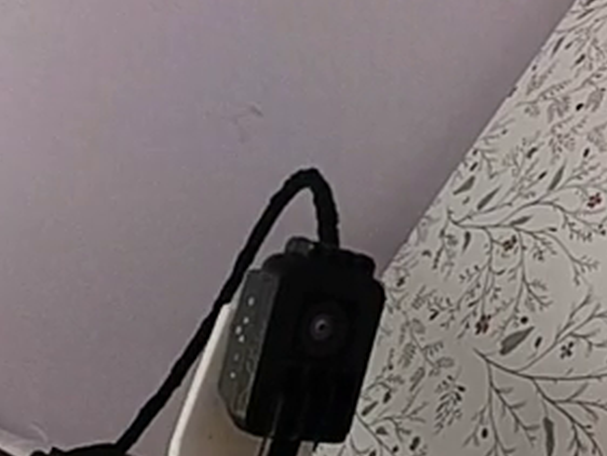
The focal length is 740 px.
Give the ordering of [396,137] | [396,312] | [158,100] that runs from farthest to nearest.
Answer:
1. [396,137]
2. [158,100]
3. [396,312]

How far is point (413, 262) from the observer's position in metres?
0.718

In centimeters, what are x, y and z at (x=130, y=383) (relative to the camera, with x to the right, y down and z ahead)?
(-19.6, 16.9, 80.1)

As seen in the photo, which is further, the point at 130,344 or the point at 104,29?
the point at 130,344

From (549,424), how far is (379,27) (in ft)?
1.636

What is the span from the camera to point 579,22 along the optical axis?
70.9 centimetres

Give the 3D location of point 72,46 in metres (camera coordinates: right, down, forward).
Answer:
(-0.242, -0.185, 0.726)

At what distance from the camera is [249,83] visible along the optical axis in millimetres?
766

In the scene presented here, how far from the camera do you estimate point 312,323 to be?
196mm

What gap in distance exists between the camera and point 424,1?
0.781 metres

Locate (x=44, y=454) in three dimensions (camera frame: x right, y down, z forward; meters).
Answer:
(-0.125, 0.103, 0.325)

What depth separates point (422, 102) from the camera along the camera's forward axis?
80.0cm

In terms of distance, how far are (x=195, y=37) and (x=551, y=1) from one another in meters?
0.410

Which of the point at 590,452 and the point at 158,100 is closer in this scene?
the point at 590,452

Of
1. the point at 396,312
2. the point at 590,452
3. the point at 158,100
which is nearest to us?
the point at 590,452

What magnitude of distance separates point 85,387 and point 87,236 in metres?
0.169

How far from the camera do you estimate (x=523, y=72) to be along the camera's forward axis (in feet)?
2.665

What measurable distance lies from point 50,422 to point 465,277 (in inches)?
19.21

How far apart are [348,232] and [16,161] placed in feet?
1.210

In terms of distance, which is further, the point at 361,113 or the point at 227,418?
the point at 361,113

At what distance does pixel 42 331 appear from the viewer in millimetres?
772

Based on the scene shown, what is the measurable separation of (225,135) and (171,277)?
0.161 meters

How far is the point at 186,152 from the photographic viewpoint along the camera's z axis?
2.518 ft
